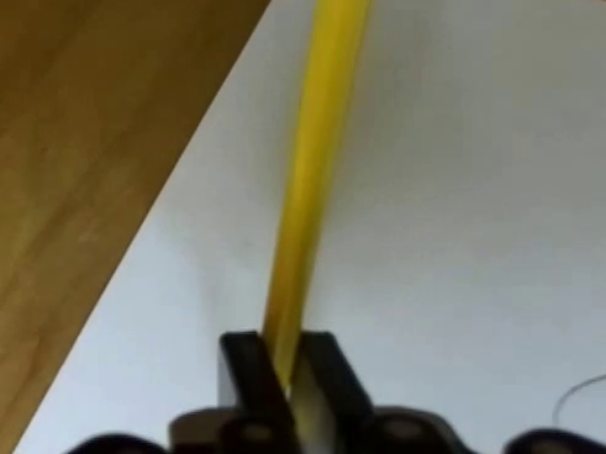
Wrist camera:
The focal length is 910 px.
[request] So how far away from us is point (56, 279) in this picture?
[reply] Its depth is about 0.233 m.
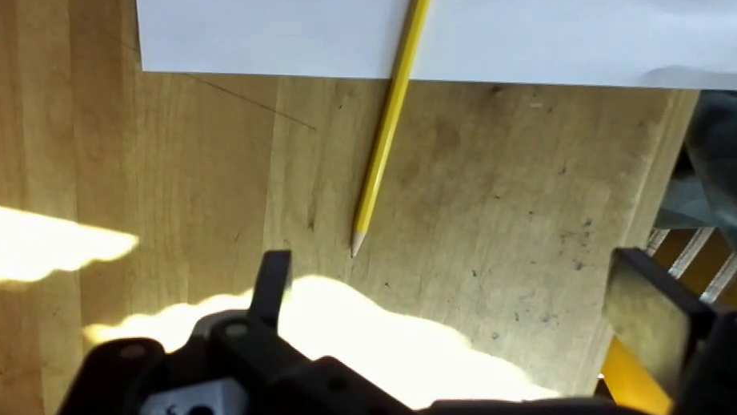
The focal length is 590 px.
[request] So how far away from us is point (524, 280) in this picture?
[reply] Its depth is about 0.305 m.
